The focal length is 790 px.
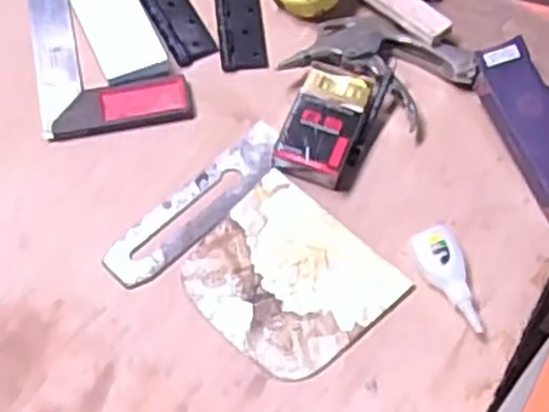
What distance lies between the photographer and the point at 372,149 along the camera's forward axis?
2.204ft

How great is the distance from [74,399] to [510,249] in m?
0.352

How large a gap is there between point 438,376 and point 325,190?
0.170 metres

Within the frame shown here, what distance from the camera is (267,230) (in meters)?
0.628

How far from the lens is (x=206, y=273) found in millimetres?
609

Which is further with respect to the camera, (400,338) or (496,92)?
(496,92)

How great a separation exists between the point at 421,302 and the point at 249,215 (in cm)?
15.0

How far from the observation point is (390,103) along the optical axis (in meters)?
0.692

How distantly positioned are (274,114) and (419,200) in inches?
5.61

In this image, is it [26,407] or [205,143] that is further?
[205,143]

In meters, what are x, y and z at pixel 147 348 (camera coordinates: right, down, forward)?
(-0.094, 0.105, 0.578)

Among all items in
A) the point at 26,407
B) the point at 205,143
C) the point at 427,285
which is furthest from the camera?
the point at 205,143

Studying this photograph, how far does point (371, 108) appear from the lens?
2.208 ft

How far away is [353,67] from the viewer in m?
0.687

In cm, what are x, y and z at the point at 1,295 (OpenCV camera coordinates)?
(-20.7, 6.8, 59.3)

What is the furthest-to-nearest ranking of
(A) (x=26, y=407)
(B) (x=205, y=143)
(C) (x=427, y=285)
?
(B) (x=205, y=143) → (C) (x=427, y=285) → (A) (x=26, y=407)

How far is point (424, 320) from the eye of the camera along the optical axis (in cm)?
59.7

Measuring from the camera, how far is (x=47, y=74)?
69.2 centimetres

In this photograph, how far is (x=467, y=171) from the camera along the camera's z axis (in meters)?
0.664

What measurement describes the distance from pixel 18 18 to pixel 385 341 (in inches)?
17.10

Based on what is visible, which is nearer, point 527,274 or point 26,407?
point 26,407

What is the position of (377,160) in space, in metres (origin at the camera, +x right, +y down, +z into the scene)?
(0.086, -0.038, 0.667)

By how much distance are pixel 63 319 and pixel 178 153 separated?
0.555 feet
